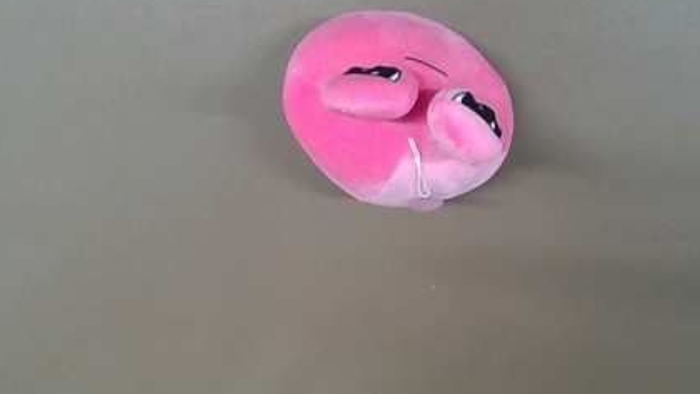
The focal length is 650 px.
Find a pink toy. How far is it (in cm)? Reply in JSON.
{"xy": [397, 109], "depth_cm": 40.7}
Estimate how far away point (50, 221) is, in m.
0.635
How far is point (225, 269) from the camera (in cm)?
63.6
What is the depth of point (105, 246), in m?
0.639
